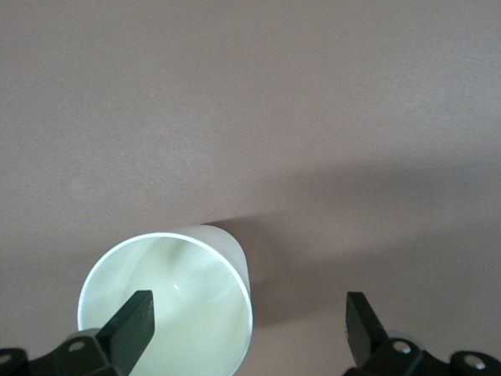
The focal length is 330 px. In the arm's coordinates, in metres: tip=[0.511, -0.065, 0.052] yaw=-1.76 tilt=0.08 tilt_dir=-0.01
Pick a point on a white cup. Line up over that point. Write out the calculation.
White cup: pixel (193, 267)
Going straight down, the gripper lands at: (249, 309)
Error right in the picture ≈ -0.042 m
Error up in the picture ≈ 0.007 m
Picture right, in the arm's axes = (cos(yaw), sin(yaw)) = (cos(-1.76), sin(-1.76)) = (-0.188, -0.982)
Picture up, in the arm's axes = (-sin(yaw), cos(yaw)) = (0.982, -0.188)
Move = error right × picture right + error up × picture up = -0.042 × (-0.188, -0.982) + 0.007 × (0.982, -0.188) = (0.015, 0.040) m
New position = tip + move = (0.511, -0.065) + (0.015, 0.040) = (0.526, -0.025) m
Distance to move = √(0.015² + 0.040²) = 0.043 m
Lined up before the move (within 0.02 m)? 0.043 ≥ 0.02, so no
